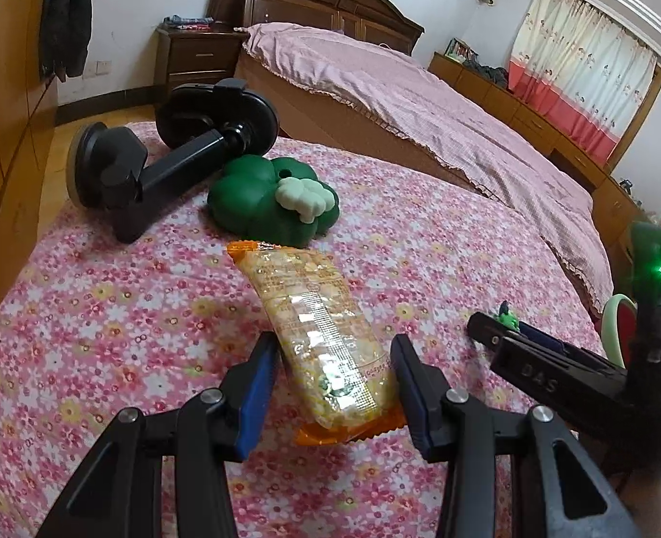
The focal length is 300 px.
Relative to the camera, the point at x=221, y=407 sits at a depth of 7.3 centimetres.
The range from the camera to the point at x=403, y=417 is 9.8 centimetres.
The straight-line distance between the point at x=342, y=417 and the point at x=565, y=144 is 324.2 centimetres.
